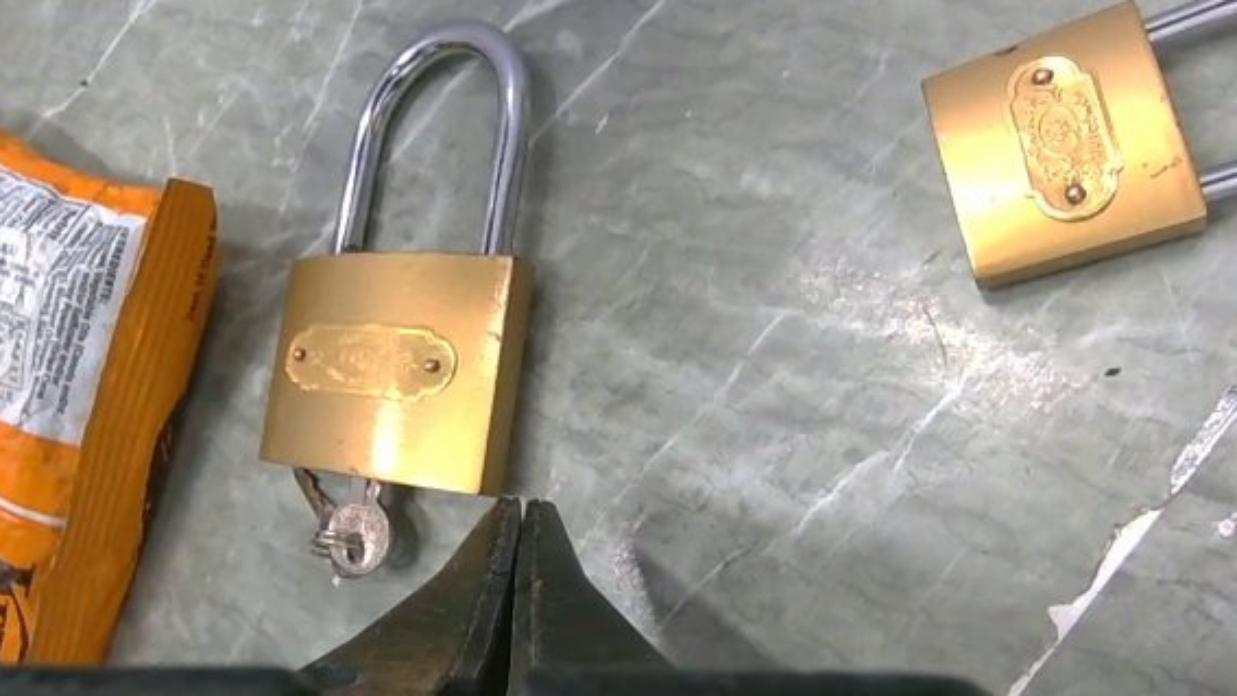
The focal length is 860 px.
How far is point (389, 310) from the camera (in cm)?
18.8
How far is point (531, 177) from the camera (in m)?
0.194
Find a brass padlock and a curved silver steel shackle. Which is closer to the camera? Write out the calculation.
Brass padlock: at (1059, 138), depth ≈ 12.9 cm
Curved silver steel shackle: at (478, 40), depth ≈ 20.1 cm
Compare the depths: 12.9 < 20.1
Closer to the camera: brass padlock
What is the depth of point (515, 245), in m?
0.193
